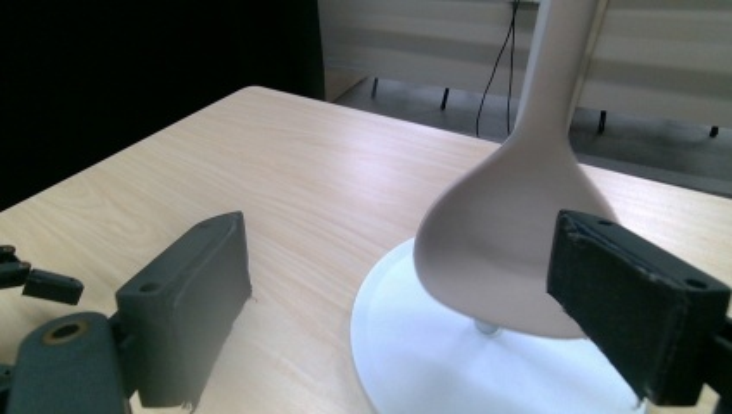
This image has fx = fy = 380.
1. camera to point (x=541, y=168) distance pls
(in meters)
Close to 0.153 meters.
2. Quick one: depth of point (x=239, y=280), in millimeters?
About 90 millimeters from the camera.
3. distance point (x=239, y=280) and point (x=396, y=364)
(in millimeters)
~209 millimeters
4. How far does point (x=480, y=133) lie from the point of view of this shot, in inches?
Around 66.2 inches.
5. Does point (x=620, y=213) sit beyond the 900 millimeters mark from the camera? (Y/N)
N.
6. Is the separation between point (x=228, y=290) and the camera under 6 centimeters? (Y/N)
N.
